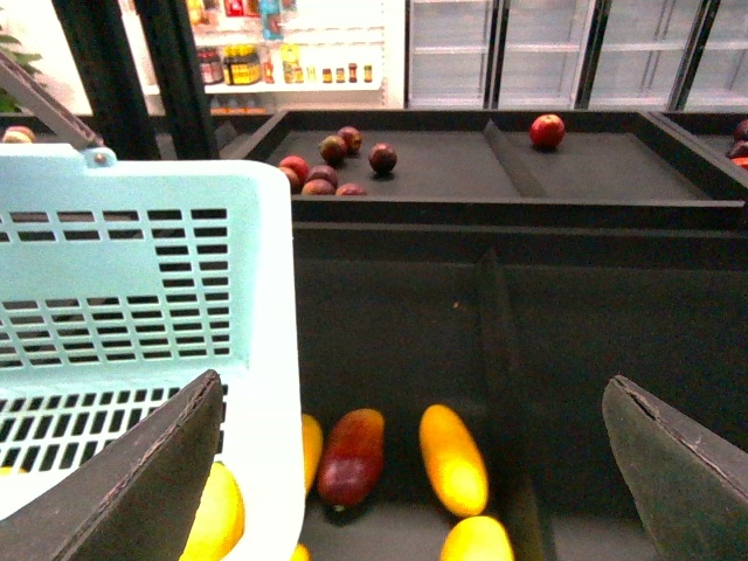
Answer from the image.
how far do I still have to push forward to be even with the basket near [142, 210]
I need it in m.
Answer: 0.24
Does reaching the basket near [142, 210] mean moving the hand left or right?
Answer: left
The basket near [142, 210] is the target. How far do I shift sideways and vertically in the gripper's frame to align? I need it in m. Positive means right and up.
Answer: -0.17, -0.05
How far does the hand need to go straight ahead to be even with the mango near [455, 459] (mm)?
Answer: 251
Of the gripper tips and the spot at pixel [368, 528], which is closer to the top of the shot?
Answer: The gripper tips
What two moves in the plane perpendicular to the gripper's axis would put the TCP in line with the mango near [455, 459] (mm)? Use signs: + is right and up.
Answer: +75, -327
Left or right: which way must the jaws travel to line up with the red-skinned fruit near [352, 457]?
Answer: left
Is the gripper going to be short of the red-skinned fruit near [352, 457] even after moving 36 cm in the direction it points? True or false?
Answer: False
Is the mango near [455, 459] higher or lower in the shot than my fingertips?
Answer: Lower
